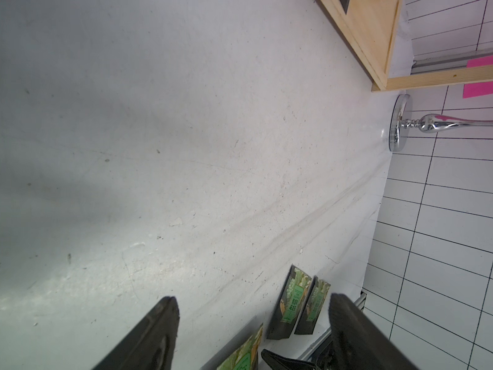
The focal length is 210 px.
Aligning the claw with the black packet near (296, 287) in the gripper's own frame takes 69mm to the right and 167mm down.
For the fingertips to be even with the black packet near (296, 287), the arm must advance 142mm.
